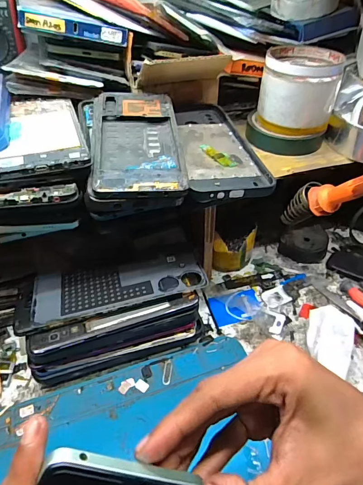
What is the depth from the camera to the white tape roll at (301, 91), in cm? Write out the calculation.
Opposite edges: (301, 45), (301, 137)
True span across the view ≈ 10.4 cm
Span in pixels = 137 - 45 = 92 px
Focal length ≈ 350 px
Depth = focal length × true span / span in pixels = 350 × 10.4 / 92 = 39.6 cm
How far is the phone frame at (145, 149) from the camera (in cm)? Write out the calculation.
Opposite edges: (139, 94), (139, 193)
True span across the view ≈ 8.8 cm
Span in pixels = 193 - 94 = 99 px
Depth = focal length × true span / span in pixels = 350 × 8.8 / 99 = 31.1 cm
